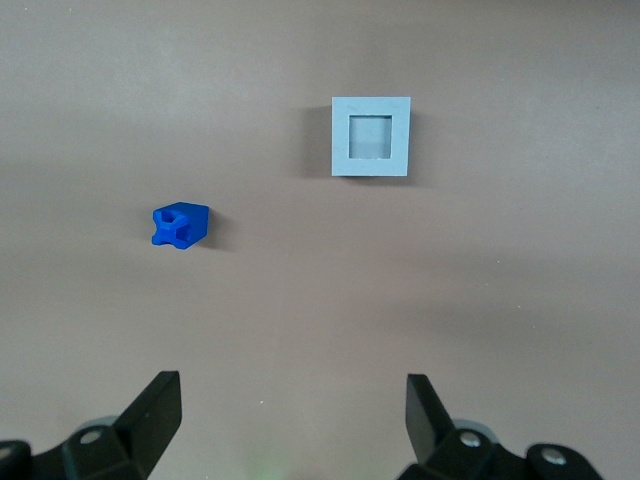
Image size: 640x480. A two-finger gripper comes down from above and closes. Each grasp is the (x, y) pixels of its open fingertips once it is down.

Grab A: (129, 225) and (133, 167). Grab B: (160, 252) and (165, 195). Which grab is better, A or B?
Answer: B

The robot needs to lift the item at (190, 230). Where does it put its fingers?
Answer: [[171, 255], [182, 196]]

